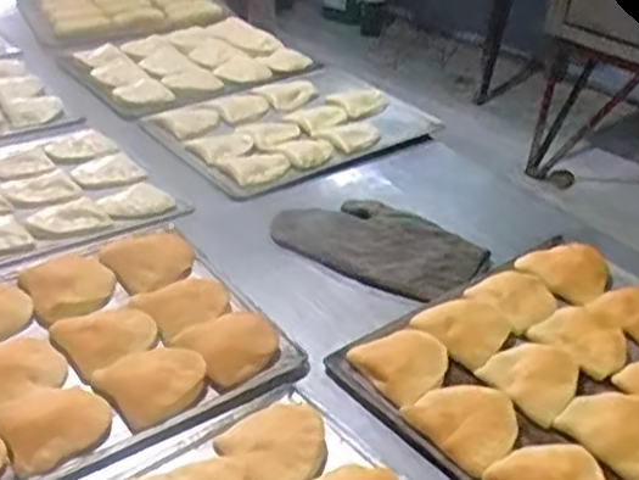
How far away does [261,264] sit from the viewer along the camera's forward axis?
40.30 inches

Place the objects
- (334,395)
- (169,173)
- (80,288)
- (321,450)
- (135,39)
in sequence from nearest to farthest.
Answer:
(321,450)
(334,395)
(80,288)
(169,173)
(135,39)

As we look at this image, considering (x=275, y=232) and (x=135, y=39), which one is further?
(x=135, y=39)

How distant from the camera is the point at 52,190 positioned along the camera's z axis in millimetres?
1152

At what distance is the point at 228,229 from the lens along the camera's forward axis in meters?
1.095

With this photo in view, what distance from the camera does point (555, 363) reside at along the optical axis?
86.4cm

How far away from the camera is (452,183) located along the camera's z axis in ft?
4.173

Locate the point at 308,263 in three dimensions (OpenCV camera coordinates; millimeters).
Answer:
(-14, 31, 1014)

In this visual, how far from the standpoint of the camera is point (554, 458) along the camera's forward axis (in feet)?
2.444

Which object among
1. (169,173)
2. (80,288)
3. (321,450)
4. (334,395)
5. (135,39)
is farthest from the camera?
(135,39)

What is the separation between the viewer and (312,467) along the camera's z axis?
731 millimetres

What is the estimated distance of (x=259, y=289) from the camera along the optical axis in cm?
97.7

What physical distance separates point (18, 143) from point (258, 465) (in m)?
0.776

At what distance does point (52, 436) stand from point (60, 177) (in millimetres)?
537

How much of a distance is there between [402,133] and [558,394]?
0.655 meters

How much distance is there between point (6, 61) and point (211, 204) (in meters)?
0.706

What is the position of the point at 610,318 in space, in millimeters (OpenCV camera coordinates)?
(347, 94, 941)

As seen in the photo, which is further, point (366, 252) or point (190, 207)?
point (190, 207)

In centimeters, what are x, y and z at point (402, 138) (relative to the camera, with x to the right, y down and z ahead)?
(14.4, -17.7, 136.8)

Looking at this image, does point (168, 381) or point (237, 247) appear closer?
point (168, 381)

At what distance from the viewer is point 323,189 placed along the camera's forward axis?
1202 millimetres

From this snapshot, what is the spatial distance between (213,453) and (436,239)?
457mm

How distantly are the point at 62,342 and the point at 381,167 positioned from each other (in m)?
0.620
